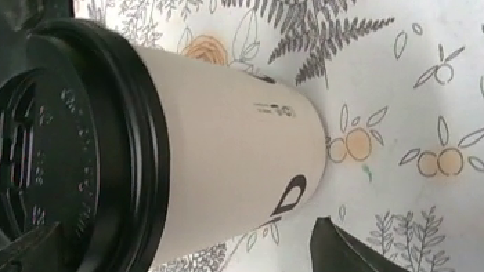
Q1. If the black lid were slid sideways to the farther side edge of the photo, which edge would it reach, right or left?
A1. right

Q2. Suppose an object were set at the exact midpoint of the cup and the black lid. Would it show up right of the cup in the image?
A2. no

